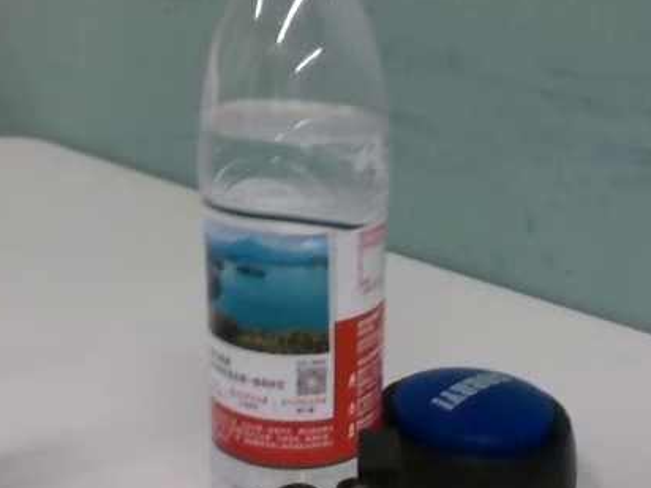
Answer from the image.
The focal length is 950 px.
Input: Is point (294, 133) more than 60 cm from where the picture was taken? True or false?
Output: False.
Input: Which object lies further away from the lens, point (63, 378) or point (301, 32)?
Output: Point (63, 378).
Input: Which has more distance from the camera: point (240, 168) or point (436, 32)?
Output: Point (436, 32).
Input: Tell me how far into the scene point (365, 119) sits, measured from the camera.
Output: Approximately 30.5 cm.
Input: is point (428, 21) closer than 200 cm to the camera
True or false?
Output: True.
